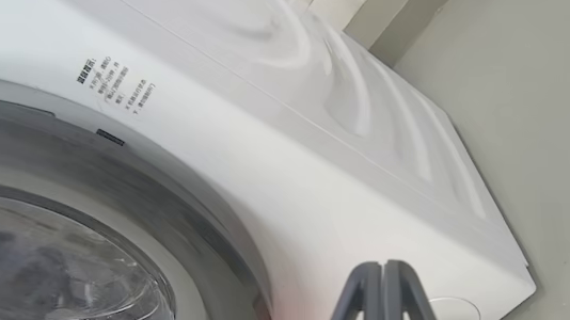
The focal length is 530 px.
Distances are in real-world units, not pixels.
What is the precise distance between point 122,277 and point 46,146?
0.196 m

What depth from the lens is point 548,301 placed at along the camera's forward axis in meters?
0.507

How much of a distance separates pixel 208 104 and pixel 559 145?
453 millimetres

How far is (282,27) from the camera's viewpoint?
0.568 metres

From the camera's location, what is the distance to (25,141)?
0.354 m

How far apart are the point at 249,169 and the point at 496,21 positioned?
2.173 feet

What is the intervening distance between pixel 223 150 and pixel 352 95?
0.639 feet

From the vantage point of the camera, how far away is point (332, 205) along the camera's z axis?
0.435 m

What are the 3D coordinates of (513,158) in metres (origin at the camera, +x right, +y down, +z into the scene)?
(0.303, -0.003, 0.664)

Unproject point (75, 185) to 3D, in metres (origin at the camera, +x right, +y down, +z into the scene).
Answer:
(-0.142, 0.018, 0.381)

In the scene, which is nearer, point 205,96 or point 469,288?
point 205,96

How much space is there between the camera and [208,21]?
46.2 centimetres

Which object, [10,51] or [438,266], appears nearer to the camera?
[10,51]

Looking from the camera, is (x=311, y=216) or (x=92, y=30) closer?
(x=92, y=30)

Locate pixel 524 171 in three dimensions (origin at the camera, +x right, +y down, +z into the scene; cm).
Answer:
(30.6, 1.4, 63.6)

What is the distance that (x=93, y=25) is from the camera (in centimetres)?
35.8

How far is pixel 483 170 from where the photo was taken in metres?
0.705

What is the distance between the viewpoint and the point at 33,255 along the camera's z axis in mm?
495

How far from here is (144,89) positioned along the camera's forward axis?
14.97 inches

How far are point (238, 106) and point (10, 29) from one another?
14.8 centimetres

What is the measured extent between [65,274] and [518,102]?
0.604 meters
